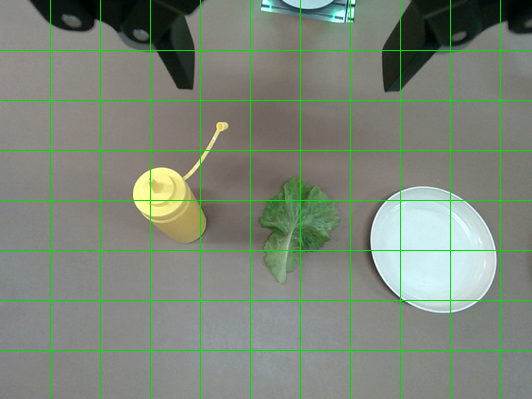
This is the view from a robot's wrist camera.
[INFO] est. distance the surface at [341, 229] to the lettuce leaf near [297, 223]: 79 millimeters
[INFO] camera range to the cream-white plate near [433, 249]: 521 millimeters
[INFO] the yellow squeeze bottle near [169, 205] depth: 370 millimeters
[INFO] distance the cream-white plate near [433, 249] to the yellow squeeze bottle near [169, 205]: 421 millimeters
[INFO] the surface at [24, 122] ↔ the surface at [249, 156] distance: 416 millimeters
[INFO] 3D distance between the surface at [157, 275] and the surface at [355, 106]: 462 millimeters
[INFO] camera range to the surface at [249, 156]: 570 millimeters
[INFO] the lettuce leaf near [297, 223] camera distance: 514 millimeters
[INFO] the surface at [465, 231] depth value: 530 millimeters
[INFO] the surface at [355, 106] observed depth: 606 millimeters
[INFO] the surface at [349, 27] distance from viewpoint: 663 millimeters
